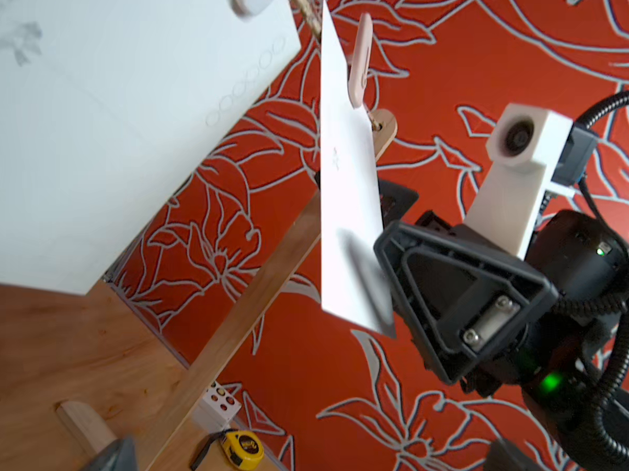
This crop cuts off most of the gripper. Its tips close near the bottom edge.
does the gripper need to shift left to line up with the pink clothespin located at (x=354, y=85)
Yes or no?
no
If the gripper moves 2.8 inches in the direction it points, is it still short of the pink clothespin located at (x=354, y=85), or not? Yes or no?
yes
